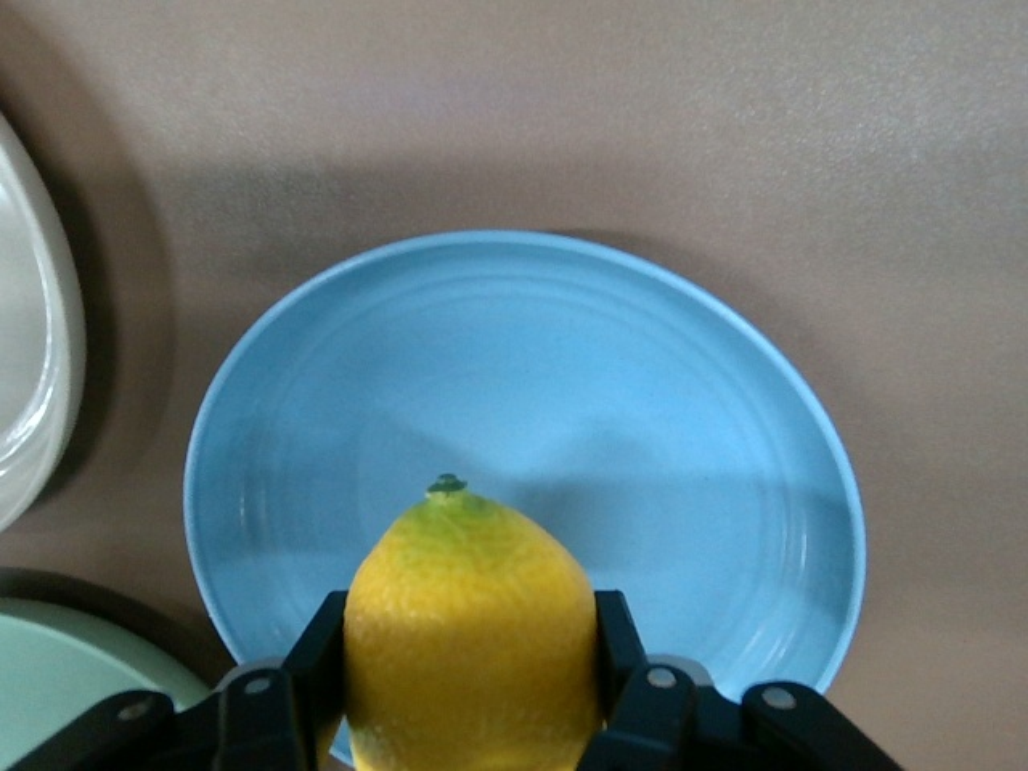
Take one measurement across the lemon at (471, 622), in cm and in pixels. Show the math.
Actual size ≈ 5.3 cm
Edge pixels: (344, 622), (595, 622)
Size in the image = 595 − 344 = 251 px
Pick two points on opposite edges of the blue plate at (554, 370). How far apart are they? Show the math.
Actual size ≈ 18.3 cm
Edge pixels: (193, 432), (855, 482)
Size in the image = √((855 − 193)² + (482 − 432)²) = 664 px
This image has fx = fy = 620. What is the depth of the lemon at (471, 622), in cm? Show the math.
Depth = focal length × actual size / size in the image = 620 × 5.3 / 251 = 13.1 cm
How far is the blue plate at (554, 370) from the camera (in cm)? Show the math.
Depth = focal length × actual size / size in the image = 620 × 18.3 / 664 = 17.1 cm
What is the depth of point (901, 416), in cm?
17.9
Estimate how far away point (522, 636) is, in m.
0.12
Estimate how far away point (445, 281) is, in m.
0.17
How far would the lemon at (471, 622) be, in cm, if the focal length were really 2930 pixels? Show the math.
Depth = focal length × actual size / size in the image = 2930 × 5.3 / 251 = 61.9 cm
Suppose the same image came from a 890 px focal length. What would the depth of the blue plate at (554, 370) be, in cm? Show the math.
Depth = focal length × actual size / size in the image = 890 × 18.3 / 664 = 24.5 cm
